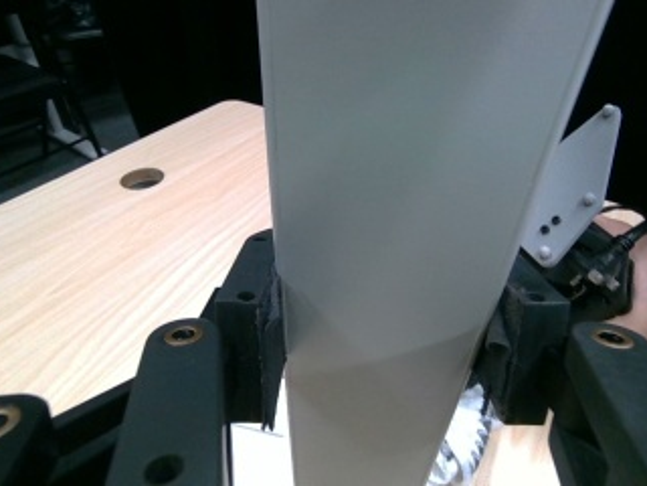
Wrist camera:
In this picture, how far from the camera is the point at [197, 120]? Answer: 64.7 cm.
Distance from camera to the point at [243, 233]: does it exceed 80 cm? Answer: Nope.
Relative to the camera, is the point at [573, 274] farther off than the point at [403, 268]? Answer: Yep.
